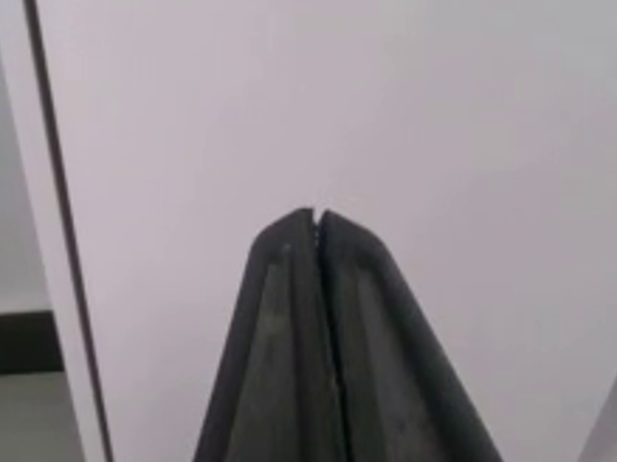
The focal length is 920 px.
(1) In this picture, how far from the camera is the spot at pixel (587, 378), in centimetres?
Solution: 42.8 centimetres
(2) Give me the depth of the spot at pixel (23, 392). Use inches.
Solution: 28.3 inches
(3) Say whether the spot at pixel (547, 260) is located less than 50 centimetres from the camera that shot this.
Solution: yes
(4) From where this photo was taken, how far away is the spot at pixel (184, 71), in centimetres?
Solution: 27.8 centimetres
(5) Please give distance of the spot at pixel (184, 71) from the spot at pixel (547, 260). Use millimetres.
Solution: 168 millimetres
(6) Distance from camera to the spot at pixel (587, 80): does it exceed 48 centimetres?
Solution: no
